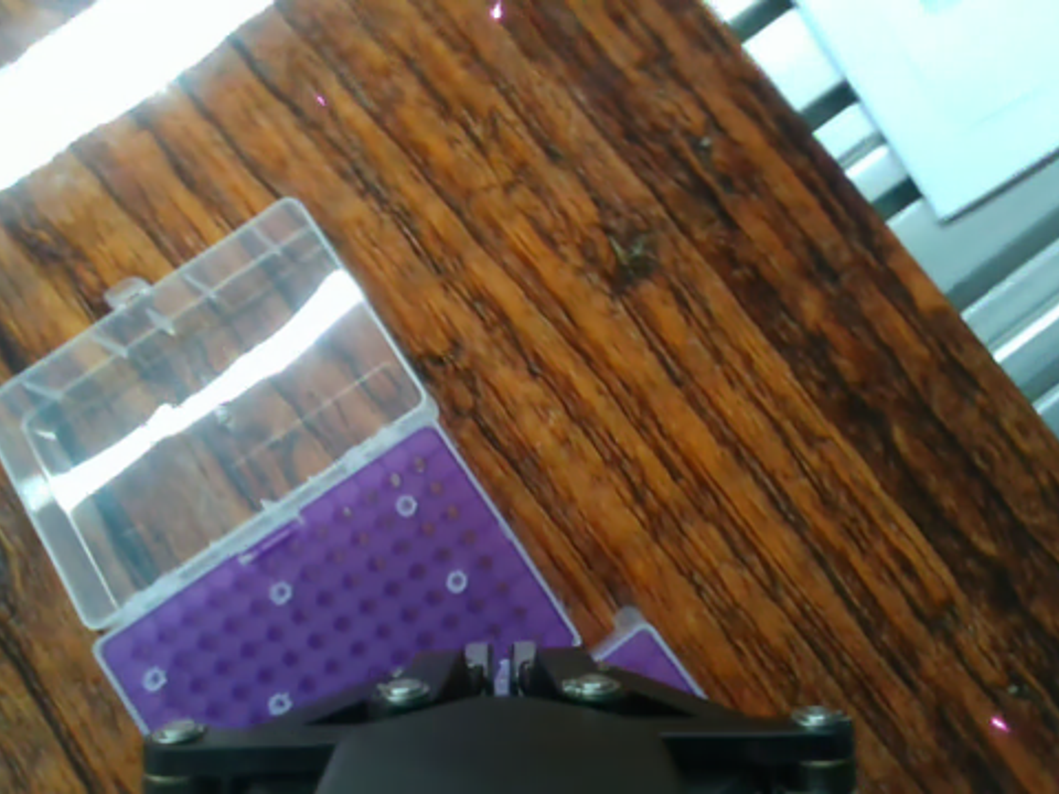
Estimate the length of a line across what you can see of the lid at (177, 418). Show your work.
Actual size: about 13.1 cm
Opposite edges: (29, 513), (364, 300)
Size in pixels = sqrt((364 - 29)^2 + (513 - 300)^2) = 397 px
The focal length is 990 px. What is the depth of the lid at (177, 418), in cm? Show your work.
Distance = focal length * actual size / size in pixels = 990 * 13.1 / 397 = 32.7 cm
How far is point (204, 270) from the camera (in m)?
0.337
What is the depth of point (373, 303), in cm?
34.7
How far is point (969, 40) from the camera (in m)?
0.346
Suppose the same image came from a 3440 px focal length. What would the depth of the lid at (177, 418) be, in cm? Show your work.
Distance = focal length * actual size / size in pixels = 3440 * 13.1 / 397 = 113.5 cm
